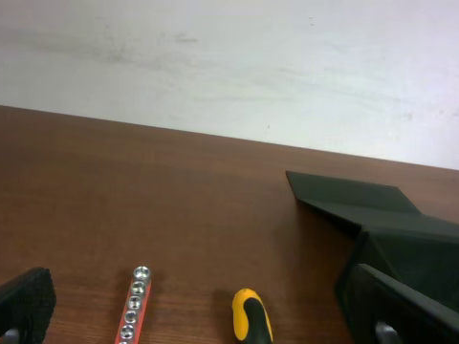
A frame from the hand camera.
With the gripper as reference, the yellow-handled screwdriver at <251, 320> sits to the right.
The remaining forward travel before the fingers are even with the yellow-handled screwdriver at <251, 320> is 9.6 cm.
